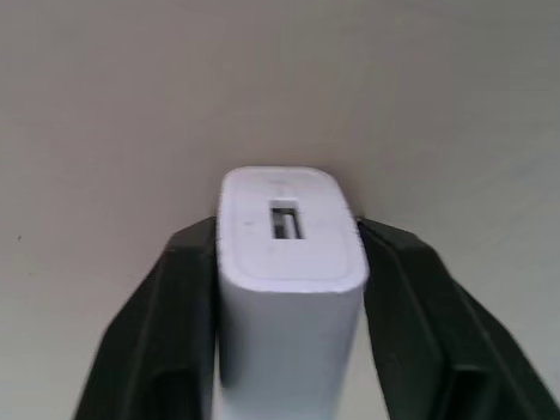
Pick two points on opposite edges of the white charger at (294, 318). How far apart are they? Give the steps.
Real size: about 2.3 cm
Endpoints: (220, 318), (358, 318)
Size in pixels = 358 - 220 = 138 px
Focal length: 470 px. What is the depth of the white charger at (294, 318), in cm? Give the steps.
Depth = focal length * real size / size in pixels = 470 * 2.3 / 138 = 7.8 cm
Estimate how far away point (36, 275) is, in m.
0.112
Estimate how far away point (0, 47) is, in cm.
8.2
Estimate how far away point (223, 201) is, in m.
0.091
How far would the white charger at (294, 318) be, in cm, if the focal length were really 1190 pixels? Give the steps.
Depth = focal length * real size / size in pixels = 1190 * 2.3 / 138 = 19.8 cm
